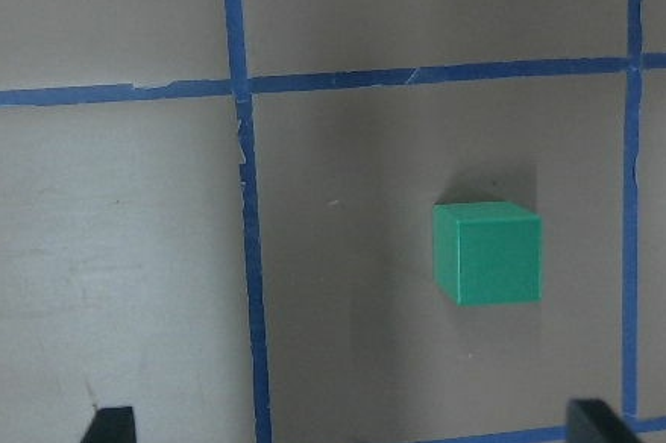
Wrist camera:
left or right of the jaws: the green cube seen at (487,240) right
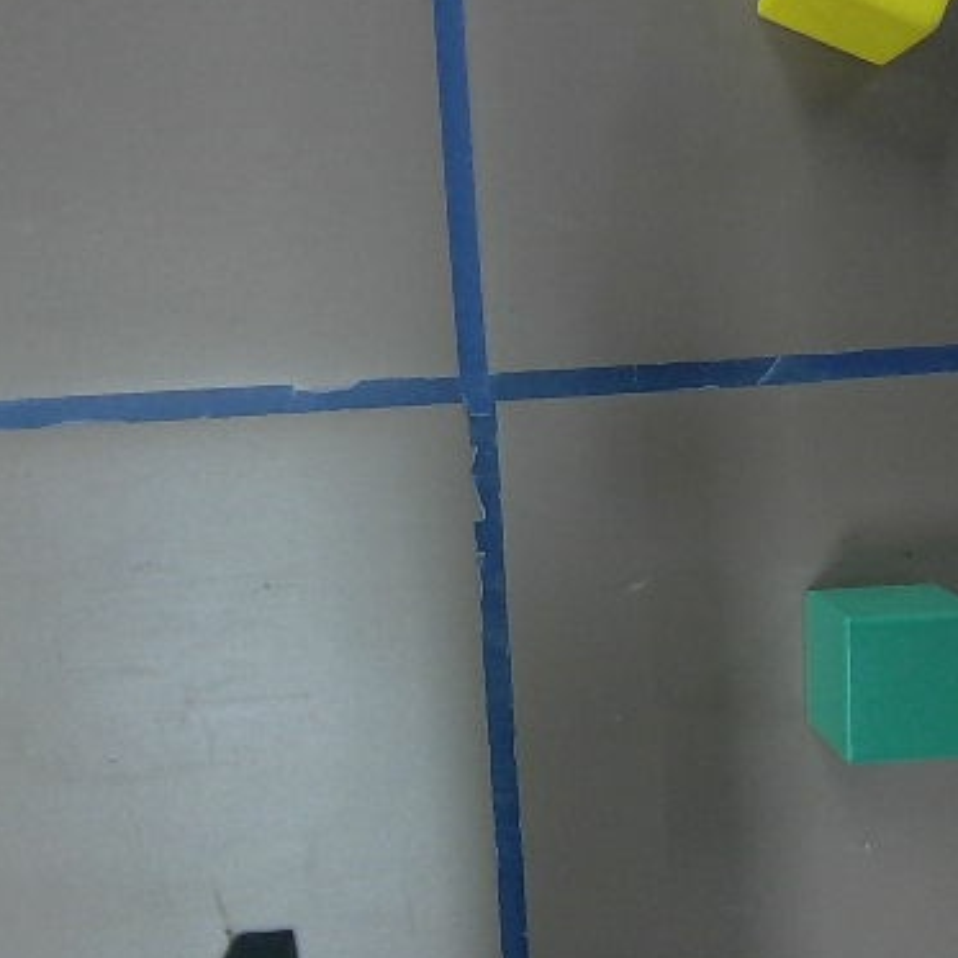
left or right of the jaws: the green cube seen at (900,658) right
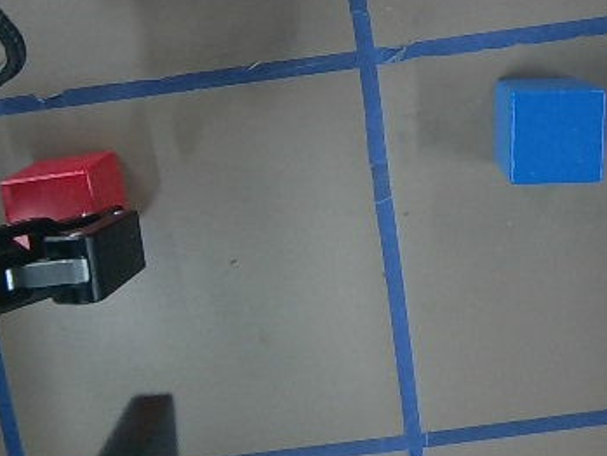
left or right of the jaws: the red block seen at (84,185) left
